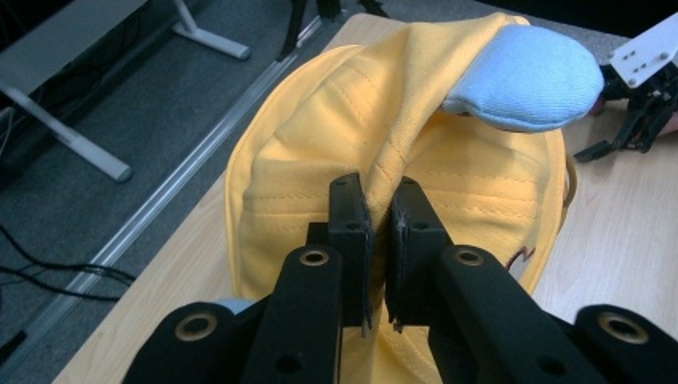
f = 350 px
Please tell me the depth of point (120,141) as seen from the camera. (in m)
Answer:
1.47 metres
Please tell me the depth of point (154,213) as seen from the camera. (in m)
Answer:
1.27 metres
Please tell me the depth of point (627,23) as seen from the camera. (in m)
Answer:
1.21 metres
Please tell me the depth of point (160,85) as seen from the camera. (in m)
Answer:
1.61 metres
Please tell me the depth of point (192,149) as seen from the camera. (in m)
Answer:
1.39 metres
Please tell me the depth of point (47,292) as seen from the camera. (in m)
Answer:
1.17 metres
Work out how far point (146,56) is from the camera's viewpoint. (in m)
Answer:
1.73 metres
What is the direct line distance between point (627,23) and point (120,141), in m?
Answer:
2.00 metres
